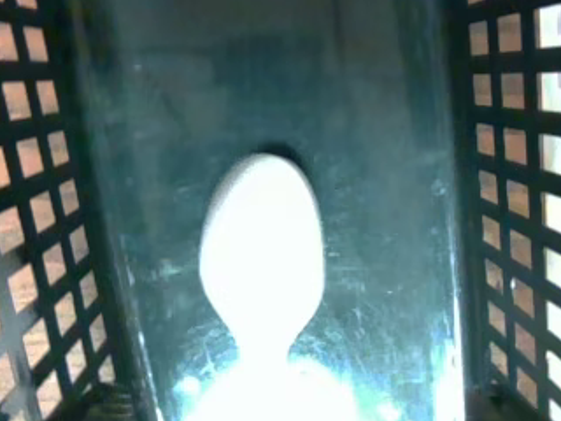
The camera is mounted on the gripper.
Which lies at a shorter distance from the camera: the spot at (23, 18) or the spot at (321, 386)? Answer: spot at (23, 18)
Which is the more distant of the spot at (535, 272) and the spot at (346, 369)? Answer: spot at (346, 369)
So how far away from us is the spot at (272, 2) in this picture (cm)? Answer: 15.0
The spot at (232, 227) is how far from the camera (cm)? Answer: 14.8
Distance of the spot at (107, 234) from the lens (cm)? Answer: 16.0
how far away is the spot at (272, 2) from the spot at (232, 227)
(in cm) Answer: 6.0
